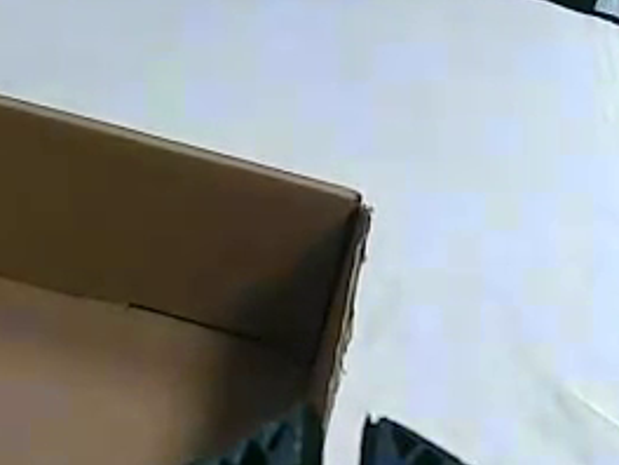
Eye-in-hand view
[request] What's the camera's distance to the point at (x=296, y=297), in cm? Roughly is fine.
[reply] 26
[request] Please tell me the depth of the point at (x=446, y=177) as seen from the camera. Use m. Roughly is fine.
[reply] 0.35
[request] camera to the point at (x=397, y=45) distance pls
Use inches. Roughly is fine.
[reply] 16
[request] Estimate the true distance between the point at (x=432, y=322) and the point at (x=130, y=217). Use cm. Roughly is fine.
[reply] 9
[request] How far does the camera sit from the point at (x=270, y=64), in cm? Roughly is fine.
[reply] 39
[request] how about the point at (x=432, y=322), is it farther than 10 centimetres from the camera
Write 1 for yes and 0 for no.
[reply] 1
